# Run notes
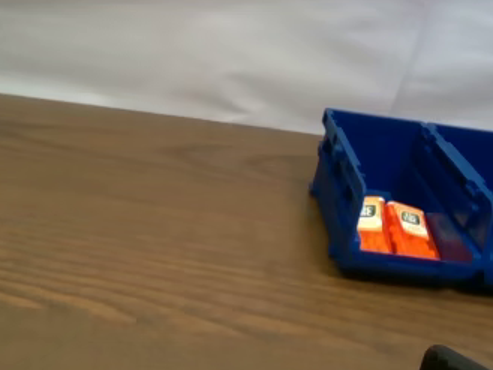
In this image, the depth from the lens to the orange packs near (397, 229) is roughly 42 cm.
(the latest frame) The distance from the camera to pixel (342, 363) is 32 cm.
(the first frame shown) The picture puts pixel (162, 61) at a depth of 58 cm.
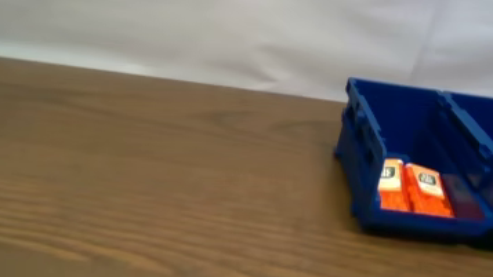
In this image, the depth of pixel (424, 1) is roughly 56 cm.
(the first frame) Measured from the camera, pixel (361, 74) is 60 cm away.
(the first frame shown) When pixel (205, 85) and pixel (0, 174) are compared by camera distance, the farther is pixel (205, 85).
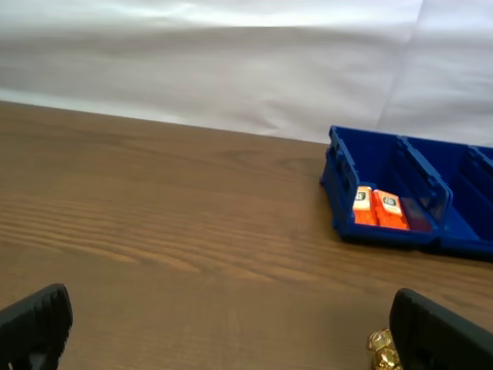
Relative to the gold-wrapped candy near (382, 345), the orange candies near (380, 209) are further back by 14 cm.
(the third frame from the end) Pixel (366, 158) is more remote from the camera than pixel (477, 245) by 12 cm.
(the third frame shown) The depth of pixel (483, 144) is 62 cm.
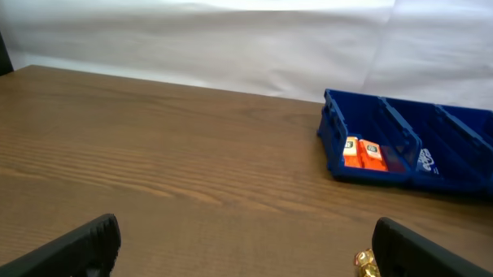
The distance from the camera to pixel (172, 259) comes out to 26 cm.
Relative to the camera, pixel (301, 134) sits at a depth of 49 cm.
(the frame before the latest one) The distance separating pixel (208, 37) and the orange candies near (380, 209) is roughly 37 cm.
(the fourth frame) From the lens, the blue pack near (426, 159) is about 41 cm away.
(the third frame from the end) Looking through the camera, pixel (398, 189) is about 40 cm away.
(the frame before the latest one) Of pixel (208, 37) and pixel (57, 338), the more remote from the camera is pixel (208, 37).
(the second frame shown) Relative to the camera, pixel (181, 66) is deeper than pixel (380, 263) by 25 cm.
